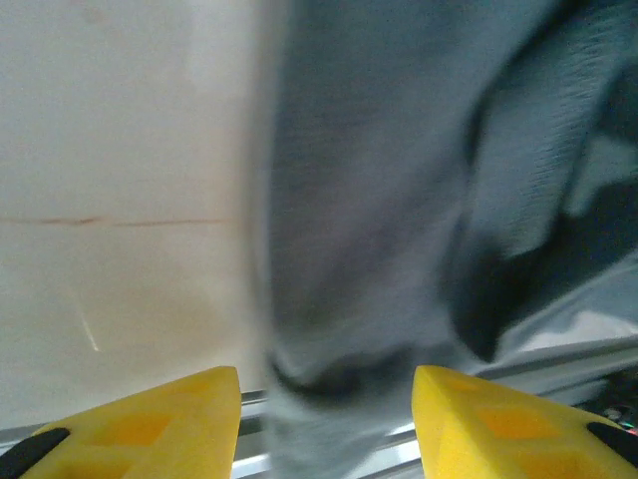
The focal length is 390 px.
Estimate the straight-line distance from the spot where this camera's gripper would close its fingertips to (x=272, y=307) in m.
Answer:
0.02

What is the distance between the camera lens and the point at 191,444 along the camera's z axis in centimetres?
6.4

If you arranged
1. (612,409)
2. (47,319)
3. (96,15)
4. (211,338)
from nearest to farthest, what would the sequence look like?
(96,15)
(47,319)
(211,338)
(612,409)

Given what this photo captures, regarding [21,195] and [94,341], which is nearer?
[21,195]

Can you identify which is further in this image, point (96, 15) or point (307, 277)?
point (307, 277)

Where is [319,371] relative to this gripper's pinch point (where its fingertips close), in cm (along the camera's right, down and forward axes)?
(-0.2, 0.3, 1.8)

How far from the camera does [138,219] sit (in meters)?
0.08

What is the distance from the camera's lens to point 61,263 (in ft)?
0.24

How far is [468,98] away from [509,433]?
6.7 centimetres

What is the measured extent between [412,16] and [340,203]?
1.50 inches

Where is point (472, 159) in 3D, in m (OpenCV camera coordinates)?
(0.036, -0.019, 0.094)

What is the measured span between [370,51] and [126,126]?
0.150 feet

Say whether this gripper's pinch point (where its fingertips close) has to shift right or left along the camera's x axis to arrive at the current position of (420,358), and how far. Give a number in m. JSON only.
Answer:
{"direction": "right", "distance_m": 0.031}

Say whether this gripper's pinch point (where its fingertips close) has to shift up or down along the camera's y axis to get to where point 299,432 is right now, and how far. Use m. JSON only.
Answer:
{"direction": "down", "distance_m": 0.027}

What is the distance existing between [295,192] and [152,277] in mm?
36

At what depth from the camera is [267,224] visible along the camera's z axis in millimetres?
86

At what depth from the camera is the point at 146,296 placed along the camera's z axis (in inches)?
3.35

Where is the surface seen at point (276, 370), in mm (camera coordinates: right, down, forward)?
(-12, 36, 109)

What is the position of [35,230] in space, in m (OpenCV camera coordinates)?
(-0.050, -0.002, 0.068)

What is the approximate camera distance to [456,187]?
96mm

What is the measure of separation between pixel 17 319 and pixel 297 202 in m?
0.06

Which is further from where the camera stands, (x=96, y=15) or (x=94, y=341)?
(x=94, y=341)

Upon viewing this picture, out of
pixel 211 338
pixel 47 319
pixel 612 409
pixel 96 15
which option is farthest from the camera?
pixel 612 409

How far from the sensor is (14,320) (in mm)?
75

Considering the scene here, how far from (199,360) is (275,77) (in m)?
0.07

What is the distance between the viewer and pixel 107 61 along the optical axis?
6.1 centimetres

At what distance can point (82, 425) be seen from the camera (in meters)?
0.07
